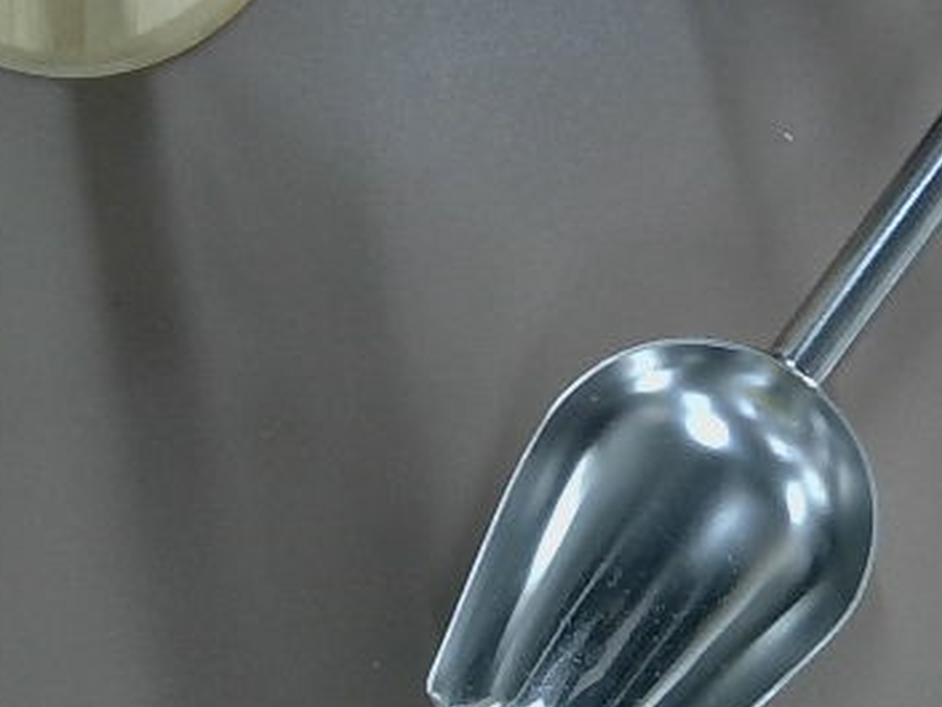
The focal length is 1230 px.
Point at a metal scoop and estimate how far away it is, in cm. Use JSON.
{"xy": [668, 564], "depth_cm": 35.3}
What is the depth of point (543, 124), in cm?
38.3
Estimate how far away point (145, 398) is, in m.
0.382
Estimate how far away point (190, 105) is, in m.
0.387
